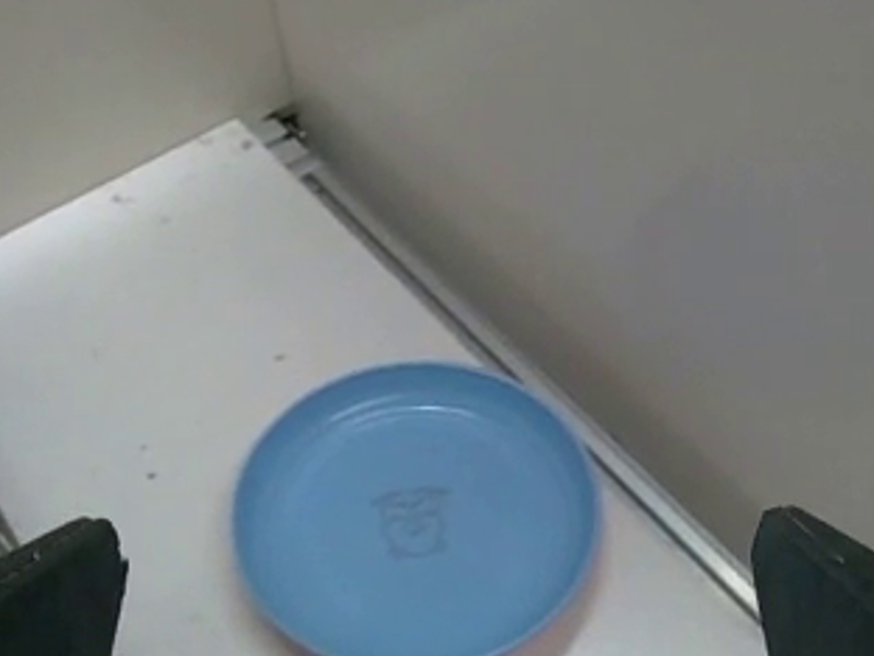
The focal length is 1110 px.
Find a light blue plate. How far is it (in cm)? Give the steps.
Position in the image: (415, 511)
Endpoints: (233, 520), (598, 520)
Span in the image = 598 - 233 = 365 px
Real span ≈ 19.5 cm
Distance = focal length × real span / span in the image = 1110 × 19.5 / 365 = 59.3 cm
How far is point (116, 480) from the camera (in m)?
0.641
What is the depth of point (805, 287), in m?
0.495
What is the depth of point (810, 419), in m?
0.541
